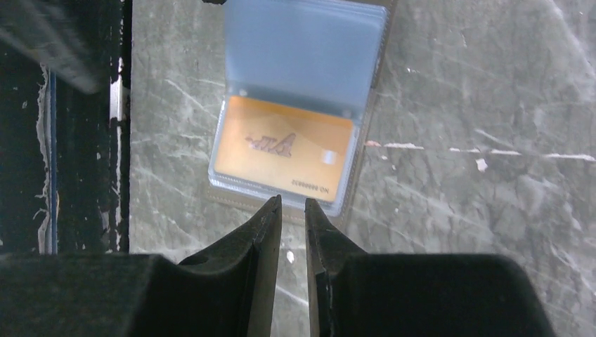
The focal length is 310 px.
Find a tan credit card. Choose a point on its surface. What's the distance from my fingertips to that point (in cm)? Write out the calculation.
Where the fingertips would meet: pixel (291, 205), depth ≈ 14.9 cm
Tan credit card: pixel (284, 143), depth ≈ 20.2 cm
Forward = object depth - fingertip depth = 20.2 - 14.9 = 5.3 cm
Right of the fingertips ≈ -0.7 cm
Down from the fingertips ≈ -3.4 cm
Total distance = √(forward² + right² + down²) = √(5.3² + (-0.7)² + (-3.4)²) = 6.3 cm
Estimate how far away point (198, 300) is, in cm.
4.5
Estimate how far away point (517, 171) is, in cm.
19.0
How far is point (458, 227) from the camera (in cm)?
19.9
